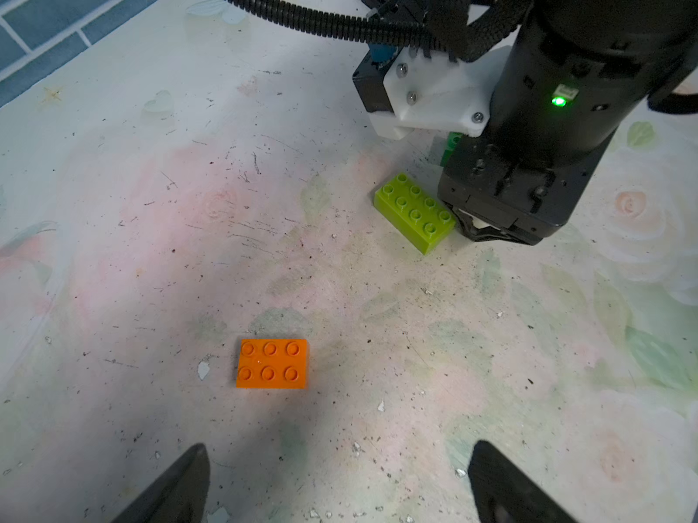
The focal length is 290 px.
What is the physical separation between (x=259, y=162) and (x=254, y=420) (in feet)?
0.70

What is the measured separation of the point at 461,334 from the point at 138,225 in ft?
0.96

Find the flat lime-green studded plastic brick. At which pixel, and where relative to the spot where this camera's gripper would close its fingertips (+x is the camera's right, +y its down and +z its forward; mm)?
(414, 216), offset (54, -88, 145)

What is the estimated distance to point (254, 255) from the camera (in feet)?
0.82

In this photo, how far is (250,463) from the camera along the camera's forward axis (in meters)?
0.19

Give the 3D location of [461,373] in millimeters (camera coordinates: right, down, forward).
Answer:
(80, 76, 209)

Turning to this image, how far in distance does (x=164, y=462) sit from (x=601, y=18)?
0.991ft

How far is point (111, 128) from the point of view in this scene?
1.030 ft

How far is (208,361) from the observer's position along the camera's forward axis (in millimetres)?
216

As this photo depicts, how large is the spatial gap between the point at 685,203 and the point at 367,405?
1.014 ft

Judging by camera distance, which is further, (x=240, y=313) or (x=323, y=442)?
(x=240, y=313)

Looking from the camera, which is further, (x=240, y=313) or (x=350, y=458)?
(x=240, y=313)

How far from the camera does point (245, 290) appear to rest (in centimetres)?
23.7

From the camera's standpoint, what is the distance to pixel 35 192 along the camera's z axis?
0.28 meters

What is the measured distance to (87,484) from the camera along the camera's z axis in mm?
186

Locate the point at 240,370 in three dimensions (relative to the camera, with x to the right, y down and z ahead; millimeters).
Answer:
(-74, 69, 192)

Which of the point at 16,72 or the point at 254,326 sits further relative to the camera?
the point at 16,72

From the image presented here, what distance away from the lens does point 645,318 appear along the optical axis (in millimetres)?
222
